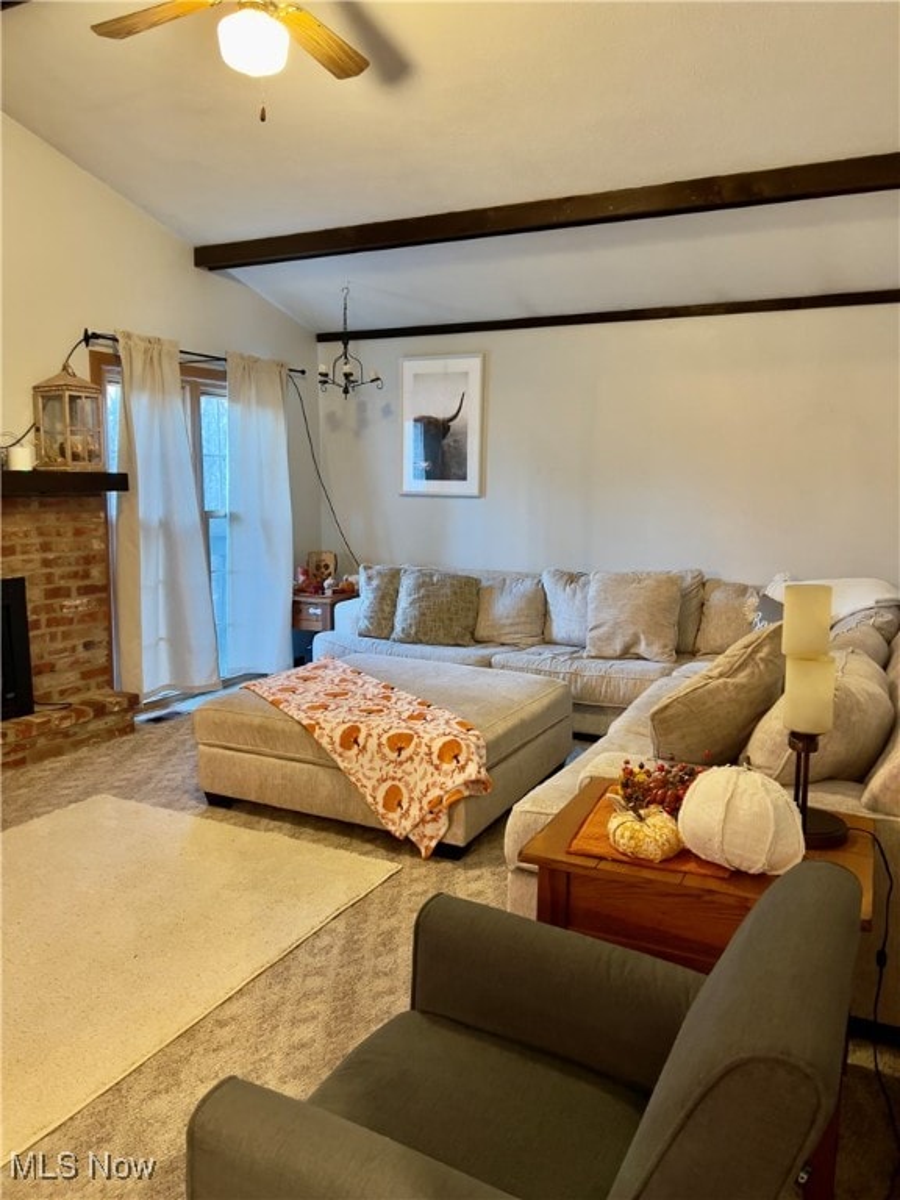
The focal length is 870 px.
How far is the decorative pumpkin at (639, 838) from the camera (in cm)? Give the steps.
Opposite edges: (607, 835), (680, 835)
True size ≈ 14.9 cm
Size in pixels = 680 − 607 = 73 px
Depth = focal length × true size ÷ size in pixels = 870 × 14.9 ÷ 73 = 177.6 cm
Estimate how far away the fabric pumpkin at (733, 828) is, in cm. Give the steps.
Opposite edges: (677, 821), (801, 821)
True size ≈ 24.0 cm
Size in pixels = 801 − 677 = 124 px
Depth = focal length × true size ÷ size in pixels = 870 × 24.0 ÷ 124 = 168.4 cm
